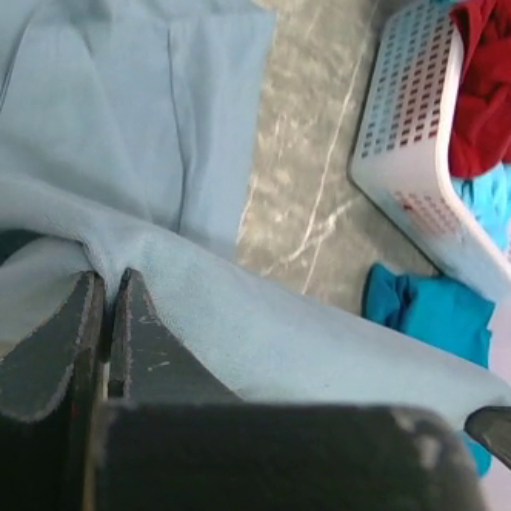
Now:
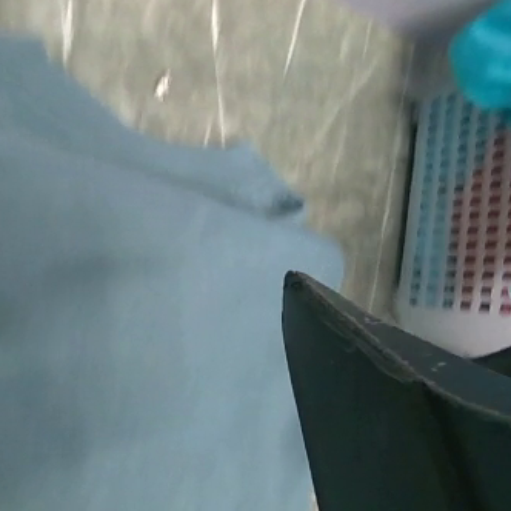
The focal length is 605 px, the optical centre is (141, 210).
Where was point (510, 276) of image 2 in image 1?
[437, 111]
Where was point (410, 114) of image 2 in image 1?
[376, 34]
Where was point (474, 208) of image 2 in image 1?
[417, 77]
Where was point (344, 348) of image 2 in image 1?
on the gripper
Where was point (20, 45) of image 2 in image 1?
out of view
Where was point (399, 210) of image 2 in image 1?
[361, 98]
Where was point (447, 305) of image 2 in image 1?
[389, 147]
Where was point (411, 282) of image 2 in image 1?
[364, 142]
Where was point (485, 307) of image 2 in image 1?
[418, 138]
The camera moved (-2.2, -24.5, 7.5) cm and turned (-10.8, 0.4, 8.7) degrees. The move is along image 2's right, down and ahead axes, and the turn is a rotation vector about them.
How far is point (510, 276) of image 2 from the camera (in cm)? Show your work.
Same point in image 1: (437, 111)
Lens distortion: small
Corrected for the turn = (437, 111) rotated by (10.8, -0.4, -8.7) degrees = (420, -57)
Parallax in y = -57 − 276 = -333 px
Pixels from centre = -57 − 210 = -267 px
Depth = (focal length × move down − pixels from centre × move ahead) ÷ parallax = (605 × (-24.5) − (-267) × 7.5) ÷ (-333) = (-14822.5 − (-2002.5)) ÷ (-333) = -12820 ÷ (-333) = 38.5 cm
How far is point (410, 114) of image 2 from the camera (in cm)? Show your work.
Same point in image 1: (376, 34)
Lens distortion: small
Corrected for the turn = (376, 34) rotated by (10.8, -0.4, -8.7) degrees = (350, -135)
Parallax in y = -135 − 114 = -249 px
Pixels from centre = -135 − 210 = -345 px
Depth = (focal length × move down − pixels from centre × move ahead) ÷ parallax = (605 × (-24.5) − (-345) × 7.5) ÷ (-249) = (-14822.5 − (-2587.5)) ÷ (-249) = -12235 ÷ (-249) = 49.1 cm
